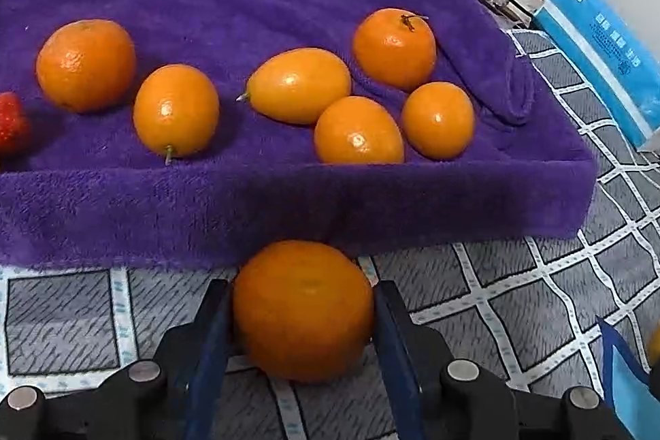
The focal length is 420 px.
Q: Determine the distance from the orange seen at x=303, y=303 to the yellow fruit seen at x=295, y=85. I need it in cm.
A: 8.7
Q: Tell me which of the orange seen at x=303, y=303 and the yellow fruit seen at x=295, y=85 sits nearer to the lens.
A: orange
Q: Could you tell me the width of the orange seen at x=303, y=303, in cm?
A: 3.8
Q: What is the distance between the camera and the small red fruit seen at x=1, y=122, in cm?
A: 11.8
